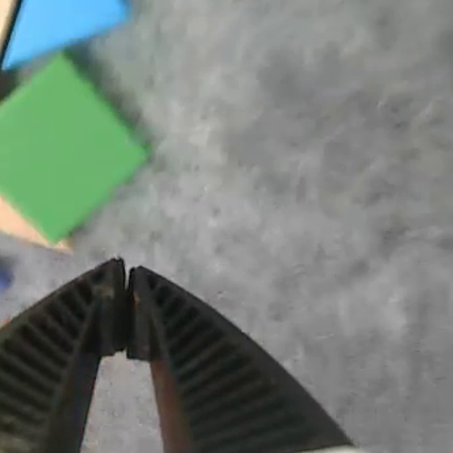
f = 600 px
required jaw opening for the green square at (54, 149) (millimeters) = 37
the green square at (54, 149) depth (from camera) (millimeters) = 153
